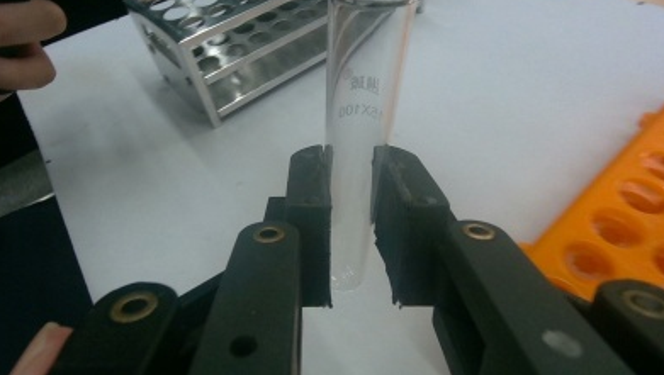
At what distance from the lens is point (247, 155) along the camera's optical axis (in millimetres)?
262

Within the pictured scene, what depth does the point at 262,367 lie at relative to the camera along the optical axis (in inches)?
1.80

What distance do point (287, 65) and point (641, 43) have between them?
0.288 m

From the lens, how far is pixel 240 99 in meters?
0.284

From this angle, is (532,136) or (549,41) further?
(549,41)

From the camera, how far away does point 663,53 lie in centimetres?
29.1

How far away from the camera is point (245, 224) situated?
0.223 m

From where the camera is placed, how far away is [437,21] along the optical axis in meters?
0.355

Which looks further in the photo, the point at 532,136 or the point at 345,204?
the point at 532,136

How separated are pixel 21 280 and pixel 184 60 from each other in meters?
0.193

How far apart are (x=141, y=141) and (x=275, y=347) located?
0.278 metres

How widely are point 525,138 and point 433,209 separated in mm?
206

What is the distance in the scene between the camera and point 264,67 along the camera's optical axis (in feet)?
0.944

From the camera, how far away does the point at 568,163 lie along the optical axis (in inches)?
9.08

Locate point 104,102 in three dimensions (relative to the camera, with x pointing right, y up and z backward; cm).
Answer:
(-20.2, 7.5, -32.0)

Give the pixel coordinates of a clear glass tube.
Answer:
[364, 131]

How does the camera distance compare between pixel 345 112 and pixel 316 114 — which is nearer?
pixel 345 112

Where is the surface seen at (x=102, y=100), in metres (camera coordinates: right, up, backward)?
(-0.205, 0.077, -0.322)
